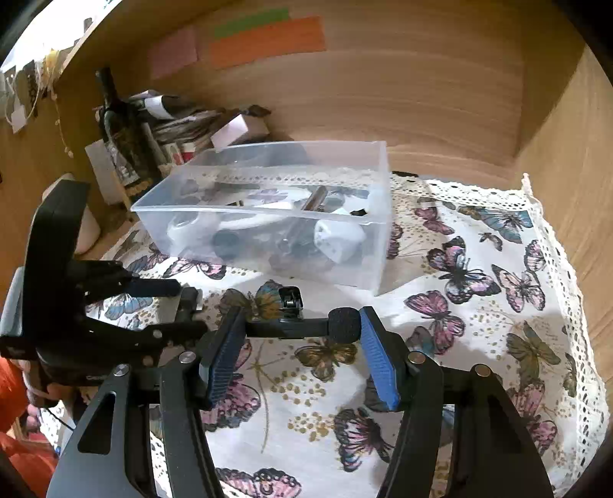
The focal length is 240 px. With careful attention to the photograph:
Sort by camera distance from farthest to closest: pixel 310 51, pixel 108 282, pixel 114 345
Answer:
1. pixel 310 51
2. pixel 108 282
3. pixel 114 345

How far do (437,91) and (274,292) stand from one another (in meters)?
0.35

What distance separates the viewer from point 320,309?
183 millimetres

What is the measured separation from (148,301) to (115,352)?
0.391 ft

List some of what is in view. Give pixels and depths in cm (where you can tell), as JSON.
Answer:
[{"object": "dark wine bottle", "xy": [118, 138], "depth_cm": 25.3}, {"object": "clear plastic bin", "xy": [379, 245]}, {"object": "lace-edged cloth", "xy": [498, 306]}, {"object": "white cube adapter", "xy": [337, 241], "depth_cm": 16.2}]

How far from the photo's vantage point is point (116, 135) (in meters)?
0.25

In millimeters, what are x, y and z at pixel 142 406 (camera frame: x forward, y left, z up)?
(55, 54, -52)

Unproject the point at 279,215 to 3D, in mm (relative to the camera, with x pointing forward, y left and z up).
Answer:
(160, 15, 26)

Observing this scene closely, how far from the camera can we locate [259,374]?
150mm

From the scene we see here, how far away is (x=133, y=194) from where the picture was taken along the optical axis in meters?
0.32

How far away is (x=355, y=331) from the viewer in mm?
112

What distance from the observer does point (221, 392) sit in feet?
0.23

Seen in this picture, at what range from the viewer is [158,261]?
0.827 feet

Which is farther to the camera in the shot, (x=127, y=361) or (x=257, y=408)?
(x=257, y=408)

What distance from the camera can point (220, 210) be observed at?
171 millimetres

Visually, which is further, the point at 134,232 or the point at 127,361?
the point at 134,232

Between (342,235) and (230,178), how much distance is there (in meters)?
0.26

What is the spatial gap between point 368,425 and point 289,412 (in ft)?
0.17
